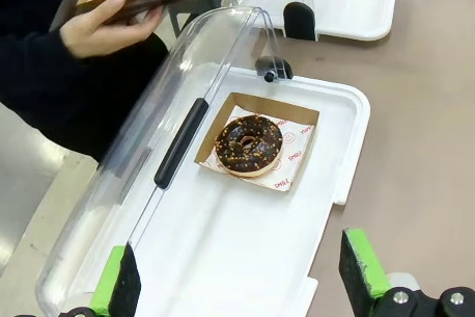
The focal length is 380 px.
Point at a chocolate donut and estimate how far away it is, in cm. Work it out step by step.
Position in the image: (248, 146)
Edges: (215, 146), (281, 146)
Apparent size = 281 − 215 = 66 px
Physical size ≈ 9.2 cm
Distance = focal length × physical size ÷ apparent size = 380 × 9.2 ÷ 66 = 53.0 cm
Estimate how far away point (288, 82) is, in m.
0.562
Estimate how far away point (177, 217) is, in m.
0.506
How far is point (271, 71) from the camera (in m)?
0.543
